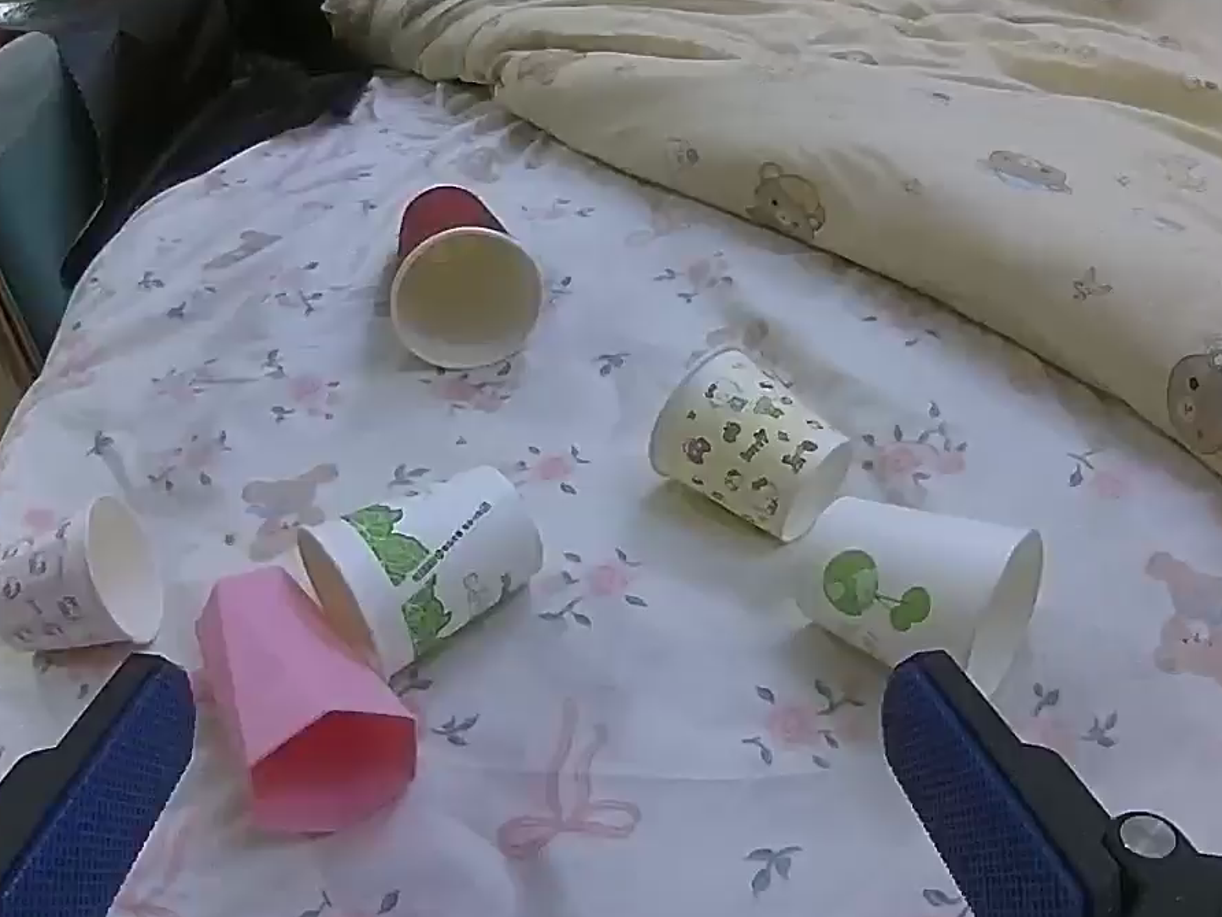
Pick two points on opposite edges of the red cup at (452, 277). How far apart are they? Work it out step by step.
Physical span ≈ 8.4 cm
Edges: (395, 269), (543, 291)
Apparent span = √((543 - 395)² + (291 - 269)²) = 150 px
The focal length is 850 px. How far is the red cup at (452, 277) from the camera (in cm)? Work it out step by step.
Depth = focal length × physical span / apparent span = 850 × 8.4 / 150 = 47.6 cm
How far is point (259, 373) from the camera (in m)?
0.499
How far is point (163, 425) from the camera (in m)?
0.469
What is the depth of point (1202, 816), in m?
0.207
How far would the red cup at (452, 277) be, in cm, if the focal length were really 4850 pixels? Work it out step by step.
Depth = focal length × physical span / apparent span = 4850 × 8.4 / 150 = 271.6 cm
